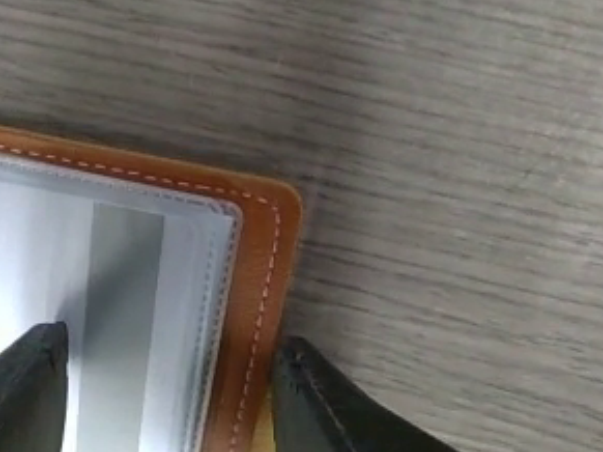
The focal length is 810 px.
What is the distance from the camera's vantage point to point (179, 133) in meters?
0.142

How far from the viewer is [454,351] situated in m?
0.155

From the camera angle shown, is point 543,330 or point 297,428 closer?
point 297,428

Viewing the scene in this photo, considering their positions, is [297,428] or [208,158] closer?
[297,428]

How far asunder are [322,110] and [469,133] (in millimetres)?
24

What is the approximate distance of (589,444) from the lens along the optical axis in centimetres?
16.0

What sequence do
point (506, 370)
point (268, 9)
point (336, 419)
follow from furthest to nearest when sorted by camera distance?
point (506, 370) → point (268, 9) → point (336, 419)

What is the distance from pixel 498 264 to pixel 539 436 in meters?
0.037

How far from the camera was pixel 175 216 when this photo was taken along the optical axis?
0.470 feet

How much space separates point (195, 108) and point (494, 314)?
0.213 ft

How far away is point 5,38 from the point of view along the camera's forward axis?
136 millimetres

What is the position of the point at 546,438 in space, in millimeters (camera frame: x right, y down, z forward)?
(46, 40, 161)

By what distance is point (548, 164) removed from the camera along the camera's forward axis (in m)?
0.142

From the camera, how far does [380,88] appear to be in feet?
0.453

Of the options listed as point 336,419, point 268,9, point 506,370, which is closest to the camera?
point 336,419

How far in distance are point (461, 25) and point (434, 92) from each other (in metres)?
0.011

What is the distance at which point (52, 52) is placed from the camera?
13.7cm

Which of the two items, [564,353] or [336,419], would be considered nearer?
[336,419]

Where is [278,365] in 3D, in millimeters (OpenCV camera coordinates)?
(-4, 24, 142)

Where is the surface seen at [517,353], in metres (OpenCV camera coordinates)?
(0.039, 0.023, 0.154)

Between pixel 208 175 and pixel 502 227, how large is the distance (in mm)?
51

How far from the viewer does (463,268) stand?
0.488ft

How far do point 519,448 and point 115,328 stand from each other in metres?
0.081
